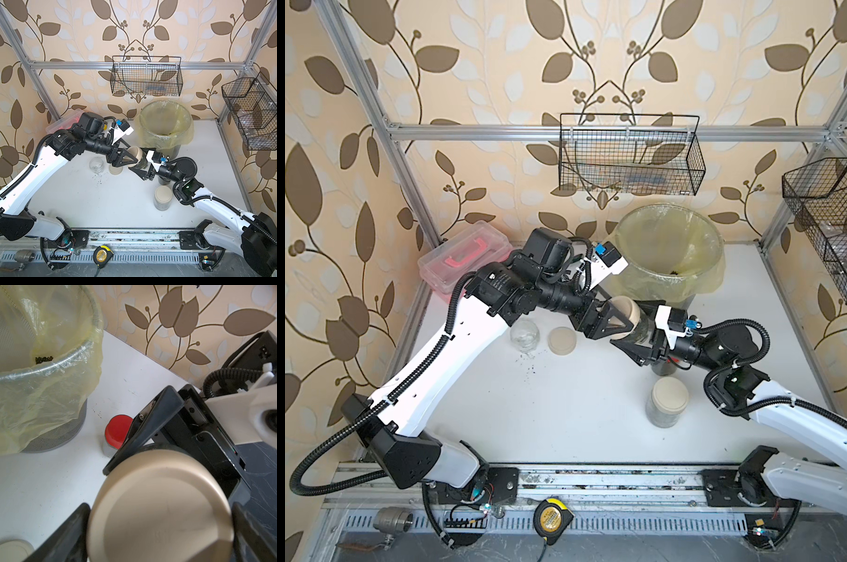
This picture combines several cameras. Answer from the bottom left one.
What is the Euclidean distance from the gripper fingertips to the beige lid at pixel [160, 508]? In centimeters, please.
1.6cm.

